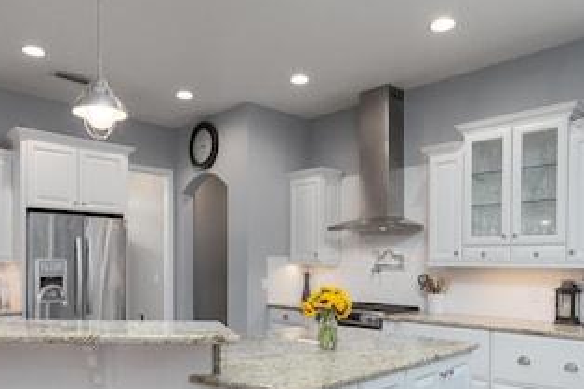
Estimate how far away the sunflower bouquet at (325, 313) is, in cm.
256.1
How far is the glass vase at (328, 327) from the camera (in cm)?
255.9
